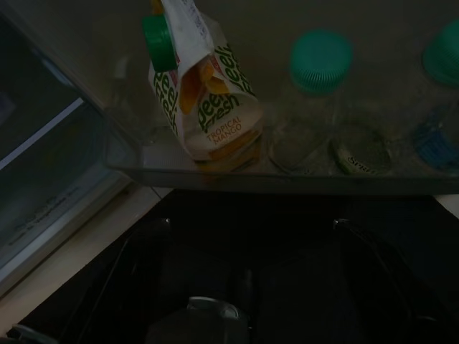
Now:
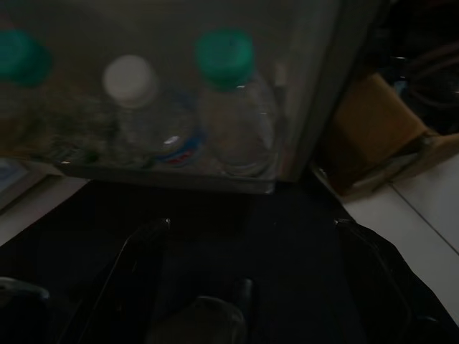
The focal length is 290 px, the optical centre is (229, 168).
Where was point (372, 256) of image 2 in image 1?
on the gripper
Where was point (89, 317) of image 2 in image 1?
on the gripper
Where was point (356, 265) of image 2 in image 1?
on the gripper
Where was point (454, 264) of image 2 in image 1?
out of view
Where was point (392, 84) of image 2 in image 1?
out of view
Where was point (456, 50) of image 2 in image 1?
out of view
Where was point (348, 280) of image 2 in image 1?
on the gripper
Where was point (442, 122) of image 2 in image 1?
out of view
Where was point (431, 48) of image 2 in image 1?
out of view
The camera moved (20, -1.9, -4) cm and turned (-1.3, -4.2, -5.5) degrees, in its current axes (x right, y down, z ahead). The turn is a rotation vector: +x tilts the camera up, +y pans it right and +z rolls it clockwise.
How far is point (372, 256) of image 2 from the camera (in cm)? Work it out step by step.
Match in image 1: it moves with the camera, so can't triangulate
Depth by eye ≈ 8.0 cm
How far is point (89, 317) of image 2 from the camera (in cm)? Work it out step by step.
Match in image 1: it moves with the camera, so can't triangulate
Depth by eye ≈ 6.2 cm
